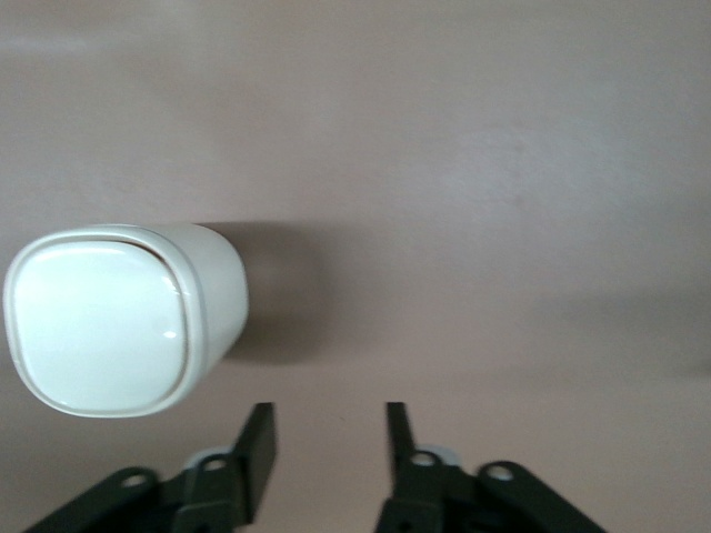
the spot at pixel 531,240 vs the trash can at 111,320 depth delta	11.1 cm
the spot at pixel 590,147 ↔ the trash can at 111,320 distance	40.8 cm
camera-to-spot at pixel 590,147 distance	37.8 cm
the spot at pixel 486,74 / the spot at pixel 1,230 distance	48.2 cm
